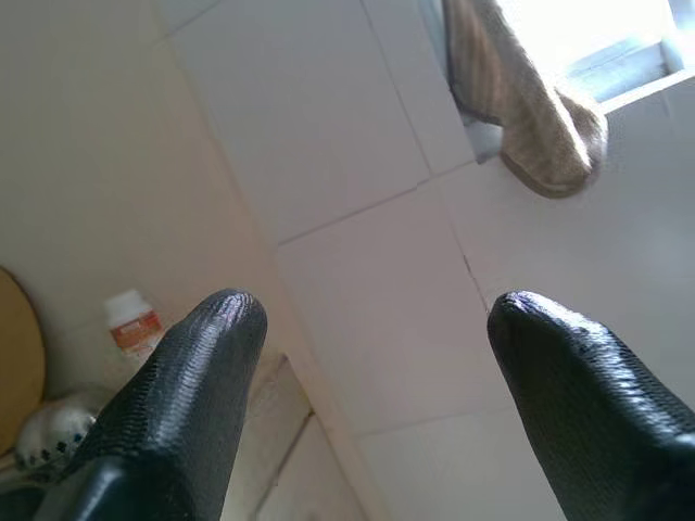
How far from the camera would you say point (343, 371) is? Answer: 497 mm
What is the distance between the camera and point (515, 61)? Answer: 350 mm
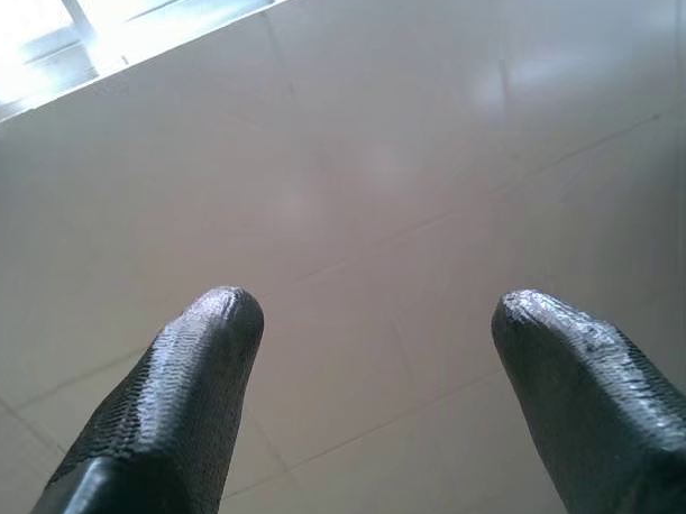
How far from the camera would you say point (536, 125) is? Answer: 461 mm
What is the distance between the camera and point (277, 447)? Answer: 556 mm
